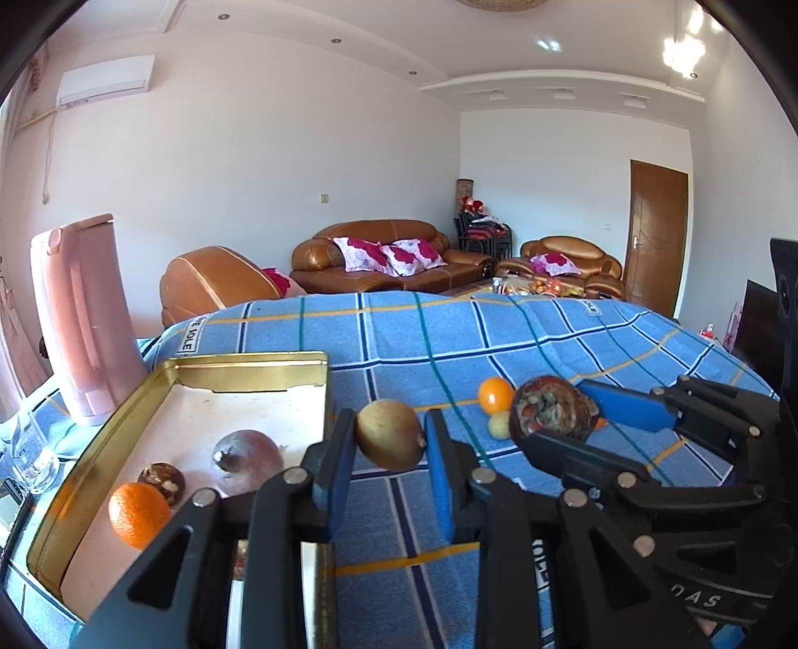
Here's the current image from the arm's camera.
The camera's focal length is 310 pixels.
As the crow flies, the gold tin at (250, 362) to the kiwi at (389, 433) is 0.241 m.
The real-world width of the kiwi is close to 0.024 m.
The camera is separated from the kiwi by 0.106 m.
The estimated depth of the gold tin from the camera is 0.297 m.
